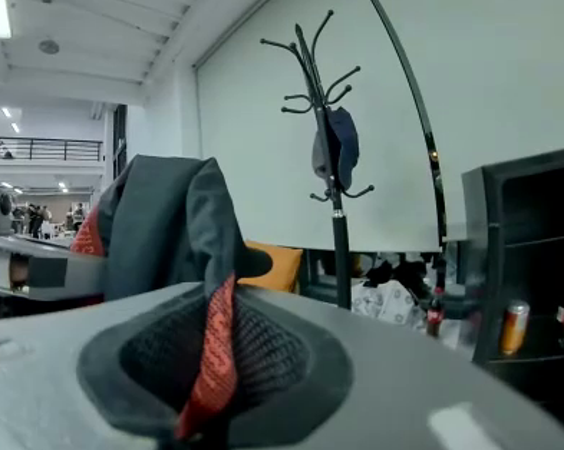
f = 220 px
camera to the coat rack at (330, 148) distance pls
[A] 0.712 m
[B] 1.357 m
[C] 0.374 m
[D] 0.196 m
A

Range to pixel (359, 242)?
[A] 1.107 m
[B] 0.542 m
A

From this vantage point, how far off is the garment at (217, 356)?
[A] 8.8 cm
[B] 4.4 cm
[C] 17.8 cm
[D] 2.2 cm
A

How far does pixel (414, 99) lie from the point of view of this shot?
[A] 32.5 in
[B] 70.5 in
A

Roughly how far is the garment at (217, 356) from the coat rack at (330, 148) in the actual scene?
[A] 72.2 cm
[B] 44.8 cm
A

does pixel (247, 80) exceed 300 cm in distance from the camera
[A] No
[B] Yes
A

